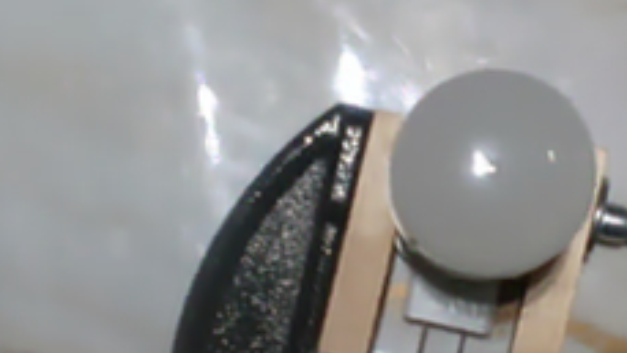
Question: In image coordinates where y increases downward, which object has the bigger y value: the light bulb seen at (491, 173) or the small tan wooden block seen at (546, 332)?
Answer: The small tan wooden block

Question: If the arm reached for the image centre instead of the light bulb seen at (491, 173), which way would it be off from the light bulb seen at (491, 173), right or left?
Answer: Left

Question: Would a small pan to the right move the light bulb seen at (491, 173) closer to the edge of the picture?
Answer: No

